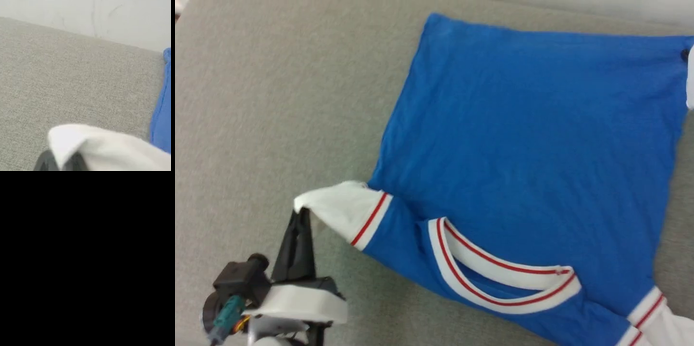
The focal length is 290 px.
1. From where this photo was taken, how far away is the point at (68, 44), in inches? Round it.
15 inches
2. is the point at (84, 88) closer than 5.2 inches to the camera
no
3. The point at (21, 143): less than 5 inches from camera?
no
4. What is the distance between the point at (27, 4) and the point at (9, 62), measured point to point, in inches? Round it.
12 inches
